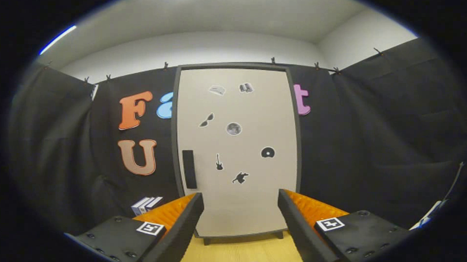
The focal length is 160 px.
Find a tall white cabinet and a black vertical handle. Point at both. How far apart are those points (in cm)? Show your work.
Tall white cabinet: at (236, 152), depth ≈ 48.9 cm
Black vertical handle: at (189, 168), depth ≈ 45.6 cm
Gap across the image ≈ 15.2 cm
Depth gap = 48.9 - 45.6 = 3.3 cm
Distance = √(gap across the image² + depth gap²) = √(15.2² + 3.3²) = 15.6 cm
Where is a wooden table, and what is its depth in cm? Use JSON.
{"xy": [225, 255], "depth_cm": 53.7}
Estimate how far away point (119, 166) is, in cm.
93.1
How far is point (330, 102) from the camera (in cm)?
111.0
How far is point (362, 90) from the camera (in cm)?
91.7
